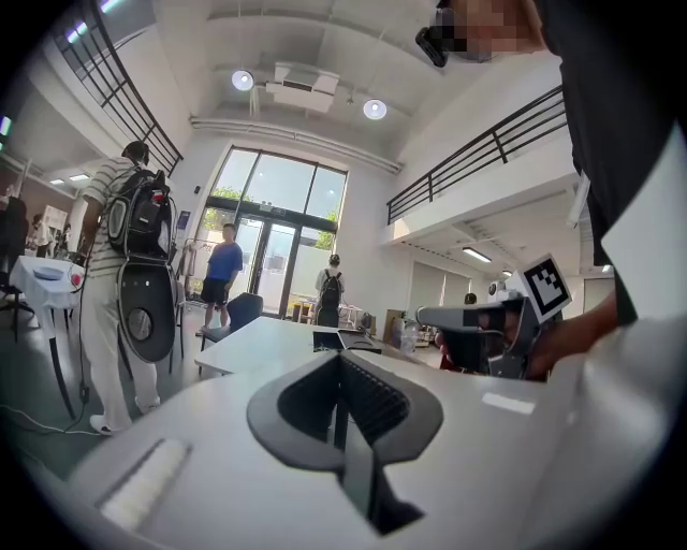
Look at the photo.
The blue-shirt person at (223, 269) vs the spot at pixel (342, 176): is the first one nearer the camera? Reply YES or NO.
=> YES
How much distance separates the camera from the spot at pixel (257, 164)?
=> 12.0 feet
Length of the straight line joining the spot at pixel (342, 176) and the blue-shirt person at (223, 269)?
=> 13.2 feet
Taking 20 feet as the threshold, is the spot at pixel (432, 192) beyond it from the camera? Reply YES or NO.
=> NO
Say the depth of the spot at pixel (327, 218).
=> 13.7 feet
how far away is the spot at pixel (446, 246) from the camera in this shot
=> 12.7 feet
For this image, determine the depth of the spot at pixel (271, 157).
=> 12.5 feet
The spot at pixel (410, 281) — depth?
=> 14.6 feet
